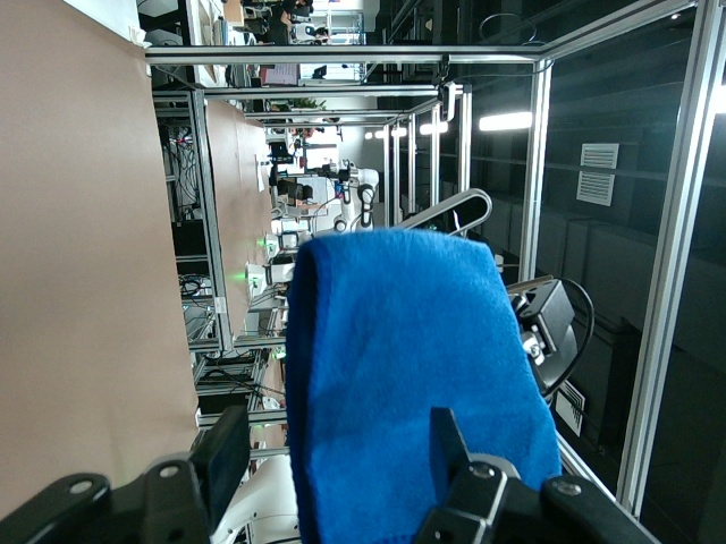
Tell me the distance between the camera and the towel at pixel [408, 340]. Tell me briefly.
Looks like 17.7cm.
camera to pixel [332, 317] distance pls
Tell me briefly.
16.9cm or so.
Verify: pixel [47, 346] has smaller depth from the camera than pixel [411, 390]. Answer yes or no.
no
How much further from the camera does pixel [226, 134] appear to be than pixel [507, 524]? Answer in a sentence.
Pixel [226, 134] sits 210.8cm further back.
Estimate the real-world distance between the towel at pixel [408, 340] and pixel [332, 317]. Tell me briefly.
Straight line: 3.3cm.
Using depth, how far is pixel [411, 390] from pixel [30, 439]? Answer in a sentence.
My estimate is 72.4cm.
